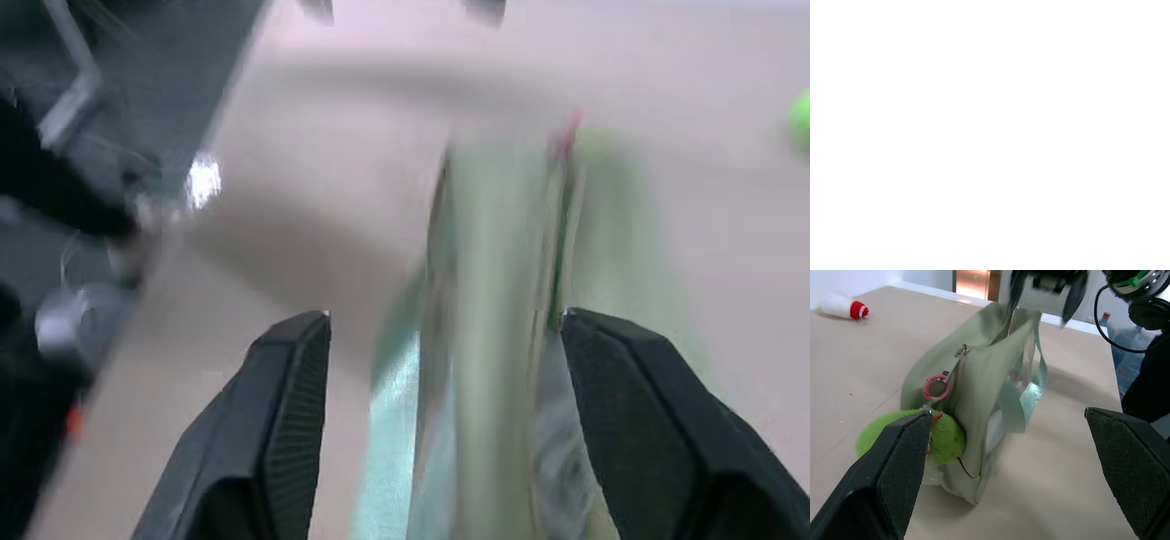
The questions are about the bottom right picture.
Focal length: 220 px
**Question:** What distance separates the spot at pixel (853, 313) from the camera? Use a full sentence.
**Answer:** The image puts the spot at pixel (853, 313) at a depth of 51.1 centimetres.

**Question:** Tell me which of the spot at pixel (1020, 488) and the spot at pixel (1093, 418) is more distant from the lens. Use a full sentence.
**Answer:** Of the spot at pixel (1020, 488) and the spot at pixel (1093, 418), the one farther from the camera is the spot at pixel (1020, 488).

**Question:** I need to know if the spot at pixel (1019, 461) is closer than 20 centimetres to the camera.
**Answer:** no

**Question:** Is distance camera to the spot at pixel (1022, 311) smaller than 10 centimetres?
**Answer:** no

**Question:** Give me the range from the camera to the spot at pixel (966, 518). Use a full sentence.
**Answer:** The spot at pixel (966, 518) is at a depth of 23.0 centimetres.

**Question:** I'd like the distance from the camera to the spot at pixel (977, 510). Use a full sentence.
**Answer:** The spot at pixel (977, 510) has a depth from the camera of 23.8 centimetres.

